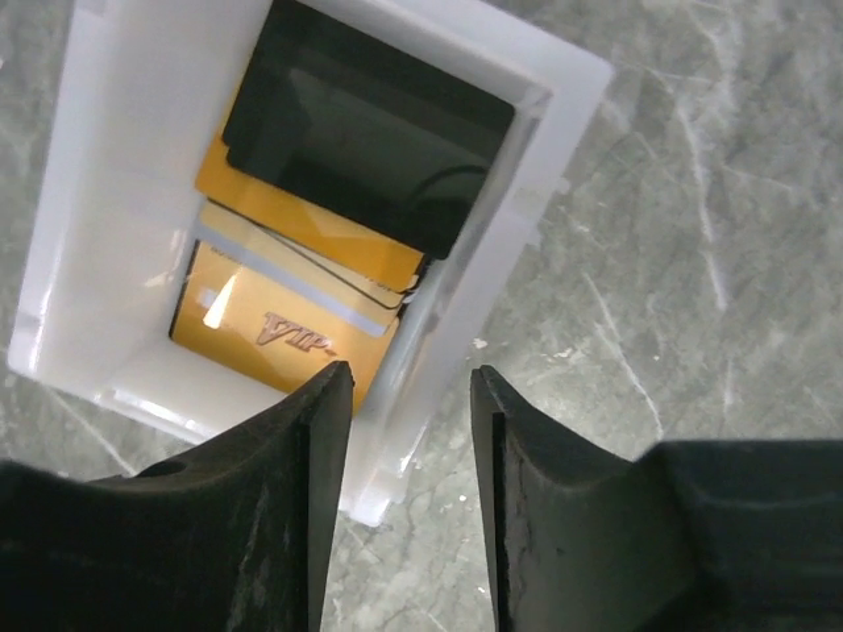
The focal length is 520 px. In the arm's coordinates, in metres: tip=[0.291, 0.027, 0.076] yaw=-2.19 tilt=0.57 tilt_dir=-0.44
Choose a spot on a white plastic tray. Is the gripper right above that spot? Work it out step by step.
White plastic tray: at (153, 66)
Going straight down, the gripper lands at: (420, 370)
Gap right in the picture ≈ -0.084 m
Gap up in the picture ≈ 0.084 m
Picture right, in the arm's axes = (cos(yaw), sin(yaw)) = (cos(-2.19), sin(-2.19)) = (-0.580, -0.814)
Picture up, in the arm's axes = (-sin(yaw), cos(yaw)) = (0.814, -0.580)
Move = gap right × picture right + gap up × picture up = -0.084 × (-0.580, -0.814) + 0.084 × (0.814, -0.580) = (0.117, 0.020) m
New position = tip + move = (0.291, 0.027) + (0.117, 0.020) = (0.408, 0.047) m
Distance to move = √(0.117² + 0.020²) = 0.119 m
Lined up (within 0.02 m)? 0.119 ≥ 0.02, so no
